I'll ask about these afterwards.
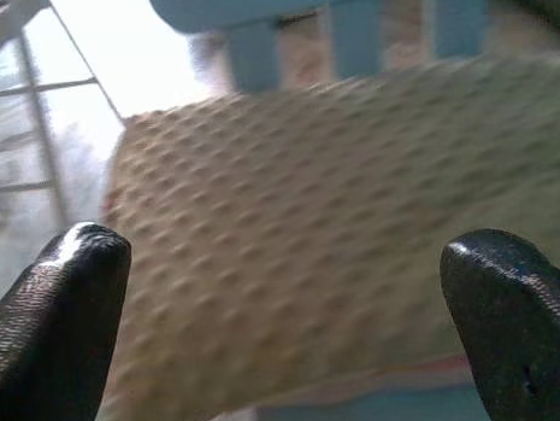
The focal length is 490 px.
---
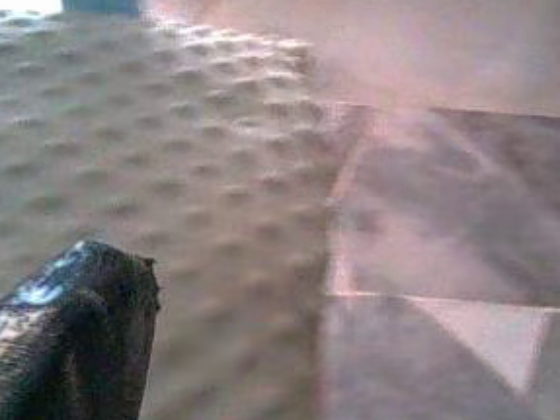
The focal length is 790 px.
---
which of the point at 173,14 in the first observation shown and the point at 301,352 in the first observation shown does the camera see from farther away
the point at 173,14 in the first observation shown

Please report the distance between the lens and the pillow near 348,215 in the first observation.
27.8 centimetres

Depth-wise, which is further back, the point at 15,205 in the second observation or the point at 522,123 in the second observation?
the point at 522,123 in the second observation

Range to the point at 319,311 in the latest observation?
28.7 centimetres

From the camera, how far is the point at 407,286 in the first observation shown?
25.1 centimetres

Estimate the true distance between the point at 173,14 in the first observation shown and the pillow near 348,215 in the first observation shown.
21.5 centimetres

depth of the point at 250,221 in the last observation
29.3 centimetres

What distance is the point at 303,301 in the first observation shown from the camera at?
25.1 centimetres

